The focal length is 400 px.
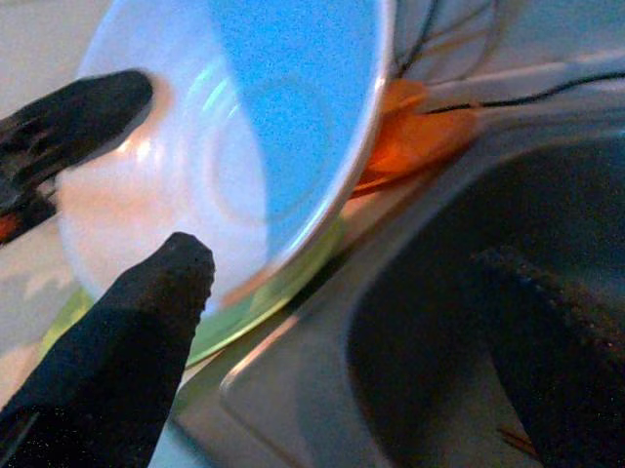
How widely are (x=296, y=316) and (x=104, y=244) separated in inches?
4.34

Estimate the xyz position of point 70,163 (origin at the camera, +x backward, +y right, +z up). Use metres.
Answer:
(-0.187, -0.117, 0.031)

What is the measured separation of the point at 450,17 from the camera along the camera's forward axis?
0.430 meters

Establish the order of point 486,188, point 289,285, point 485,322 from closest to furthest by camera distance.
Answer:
point 485,322
point 289,285
point 486,188

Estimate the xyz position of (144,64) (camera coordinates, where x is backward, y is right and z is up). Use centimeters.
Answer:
(-19.6, -8.5, 8.2)

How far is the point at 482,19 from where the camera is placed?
16.38 inches

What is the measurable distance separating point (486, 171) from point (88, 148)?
298mm

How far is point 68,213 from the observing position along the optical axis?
180mm

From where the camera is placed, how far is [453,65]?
46.5 cm

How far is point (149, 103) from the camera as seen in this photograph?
199mm

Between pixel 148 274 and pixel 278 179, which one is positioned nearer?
pixel 148 274

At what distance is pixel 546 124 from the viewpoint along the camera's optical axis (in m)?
0.359

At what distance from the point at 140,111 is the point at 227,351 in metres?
0.137

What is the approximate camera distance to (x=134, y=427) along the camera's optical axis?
0.208ft

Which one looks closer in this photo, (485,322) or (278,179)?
(485,322)

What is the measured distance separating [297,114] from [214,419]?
14.5 cm

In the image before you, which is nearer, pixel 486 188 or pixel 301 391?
pixel 301 391

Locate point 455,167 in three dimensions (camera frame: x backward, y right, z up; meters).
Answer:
(-0.349, 0.129, 0.054)

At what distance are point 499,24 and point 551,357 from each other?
446mm

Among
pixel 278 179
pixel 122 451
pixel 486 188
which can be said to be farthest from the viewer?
pixel 486 188

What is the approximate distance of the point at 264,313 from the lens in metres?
0.218

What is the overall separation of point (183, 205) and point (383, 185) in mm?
216

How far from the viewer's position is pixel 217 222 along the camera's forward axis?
0.183 metres
